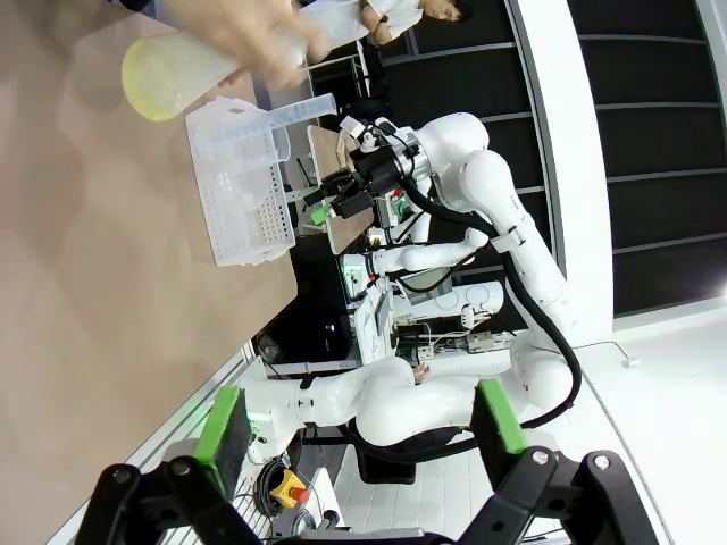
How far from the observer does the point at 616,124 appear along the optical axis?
4024 mm

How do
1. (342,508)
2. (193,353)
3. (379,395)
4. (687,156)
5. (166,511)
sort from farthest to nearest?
(687,156) → (342,508) → (379,395) → (193,353) → (166,511)

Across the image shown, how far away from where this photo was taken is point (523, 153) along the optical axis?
4.557m

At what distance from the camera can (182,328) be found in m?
0.552

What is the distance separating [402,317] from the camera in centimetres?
300.4

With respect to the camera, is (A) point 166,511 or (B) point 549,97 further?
(B) point 549,97

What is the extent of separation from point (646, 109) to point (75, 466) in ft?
18.564

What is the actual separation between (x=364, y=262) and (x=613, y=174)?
3944mm

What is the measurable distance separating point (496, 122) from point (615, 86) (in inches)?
62.94

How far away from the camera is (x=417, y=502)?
9.383 feet

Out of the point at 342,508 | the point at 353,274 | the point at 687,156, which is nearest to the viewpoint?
the point at 353,274

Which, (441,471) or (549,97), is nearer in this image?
(441,471)

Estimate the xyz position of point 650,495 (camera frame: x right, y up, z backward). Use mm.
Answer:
(2137, -1608, -2206)

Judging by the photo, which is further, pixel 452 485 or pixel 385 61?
pixel 385 61

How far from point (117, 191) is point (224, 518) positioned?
491 millimetres

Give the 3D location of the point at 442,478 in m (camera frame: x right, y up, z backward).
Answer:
(0.652, -1.632, -3.058)

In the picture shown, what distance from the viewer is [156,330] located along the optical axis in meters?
0.495

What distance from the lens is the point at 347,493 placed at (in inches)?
122.10

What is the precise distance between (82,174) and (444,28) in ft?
16.517

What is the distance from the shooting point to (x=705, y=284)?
14.020ft

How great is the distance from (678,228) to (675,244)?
215mm

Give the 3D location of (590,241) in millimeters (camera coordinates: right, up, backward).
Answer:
(2727, 459, -4406)

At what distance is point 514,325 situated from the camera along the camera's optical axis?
496.6 cm
